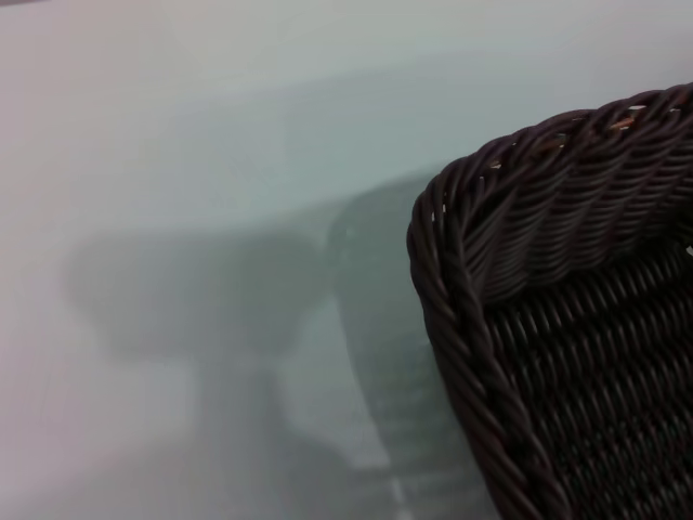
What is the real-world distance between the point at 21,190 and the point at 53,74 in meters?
0.076

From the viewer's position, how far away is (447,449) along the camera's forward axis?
0.338m

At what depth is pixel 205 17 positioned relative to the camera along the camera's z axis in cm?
41.3

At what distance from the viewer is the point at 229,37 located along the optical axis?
0.410m

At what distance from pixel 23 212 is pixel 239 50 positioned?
0.521ft

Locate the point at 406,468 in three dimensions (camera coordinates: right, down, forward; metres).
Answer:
(0.034, 0.103, 0.331)

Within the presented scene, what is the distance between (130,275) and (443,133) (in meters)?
0.202

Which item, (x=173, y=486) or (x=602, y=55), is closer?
(x=173, y=486)

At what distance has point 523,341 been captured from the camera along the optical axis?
0.348 meters

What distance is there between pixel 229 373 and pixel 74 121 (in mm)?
169

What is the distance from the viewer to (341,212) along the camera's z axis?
37.7 cm

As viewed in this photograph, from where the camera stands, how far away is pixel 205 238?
0.359 meters

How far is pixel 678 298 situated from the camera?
0.371 m

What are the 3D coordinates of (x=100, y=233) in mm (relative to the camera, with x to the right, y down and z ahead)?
(-127, -16, 353)

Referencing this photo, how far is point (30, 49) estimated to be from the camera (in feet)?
1.272

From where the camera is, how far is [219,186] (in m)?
0.372

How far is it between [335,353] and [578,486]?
135 mm

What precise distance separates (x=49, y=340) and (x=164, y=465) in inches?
3.31

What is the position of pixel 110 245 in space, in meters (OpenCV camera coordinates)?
(-0.121, -0.009, 0.351)
